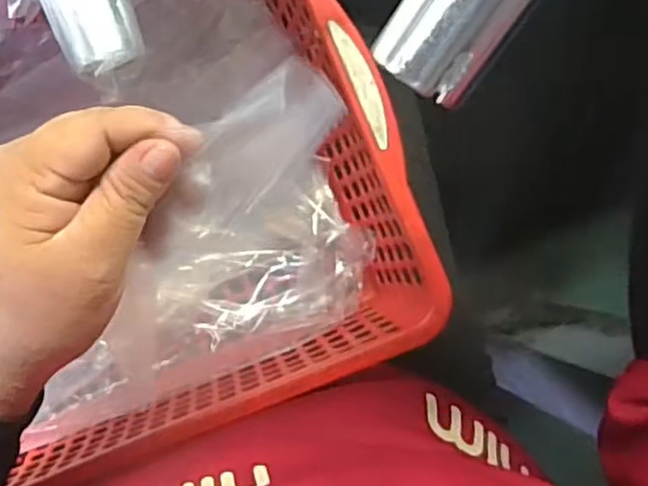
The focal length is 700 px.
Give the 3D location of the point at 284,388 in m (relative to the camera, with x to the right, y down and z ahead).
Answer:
(-0.023, 0.072, 0.355)

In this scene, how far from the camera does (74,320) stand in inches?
9.18

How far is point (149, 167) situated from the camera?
0.785 ft

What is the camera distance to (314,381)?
0.357 metres

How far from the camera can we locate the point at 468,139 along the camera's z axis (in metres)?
0.865

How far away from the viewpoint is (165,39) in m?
0.406

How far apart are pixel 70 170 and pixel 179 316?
0.213 metres

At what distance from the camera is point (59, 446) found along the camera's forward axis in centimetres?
39.1

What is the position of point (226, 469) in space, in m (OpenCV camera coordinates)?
(-0.043, 0.093, 0.289)

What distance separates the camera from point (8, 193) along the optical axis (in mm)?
217

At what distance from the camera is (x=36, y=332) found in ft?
0.749

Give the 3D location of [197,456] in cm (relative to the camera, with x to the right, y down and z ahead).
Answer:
(-5.8, 9.4, 30.6)

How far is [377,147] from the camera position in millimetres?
361
